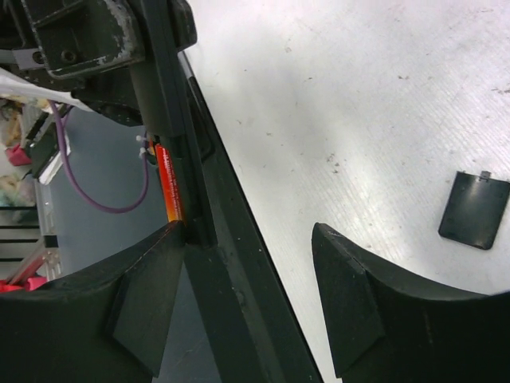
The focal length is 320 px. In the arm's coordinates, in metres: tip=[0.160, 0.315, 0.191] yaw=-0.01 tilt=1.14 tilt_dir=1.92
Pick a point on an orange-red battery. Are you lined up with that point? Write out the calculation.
Orange-red battery: at (169, 192)
Where the gripper would land, going straight down: (369, 235)
Offset right in the image ≈ -0.022 m
Offset up in the image ≈ 0.017 m
Image right, in the arm's axes = (cos(yaw), sin(yaw)) = (cos(-0.01), sin(-0.01)) = (1.000, -0.010)
Image up, in the arm's axes = (-sin(yaw), cos(yaw)) = (0.010, 1.000)
Move = offset right × image right + offset up × image up = -0.022 × (1.000, -0.010) + 0.017 × (0.010, 1.000) = (-0.022, 0.017) m
New position = tip + move = (0.160, 0.315) + (-0.022, 0.017) = (0.138, 0.332) m
Length of the move = √((-0.022)² + 0.017²) = 0.028 m
Lined up (within 0.02 m)? 0.028 ≥ 0.02, so no
